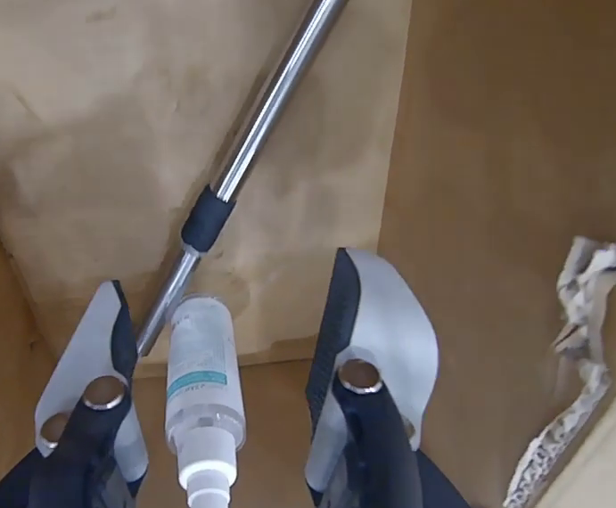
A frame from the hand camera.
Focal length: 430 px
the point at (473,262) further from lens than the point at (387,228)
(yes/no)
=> No.
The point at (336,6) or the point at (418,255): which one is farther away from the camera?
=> The point at (418,255).
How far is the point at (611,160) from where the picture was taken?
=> Approximately 111 mm.
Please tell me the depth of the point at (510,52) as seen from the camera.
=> Approximately 142 mm.
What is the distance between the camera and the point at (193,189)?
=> Approximately 232 mm.
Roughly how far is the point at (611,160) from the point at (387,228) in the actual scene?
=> Approximately 148 mm.
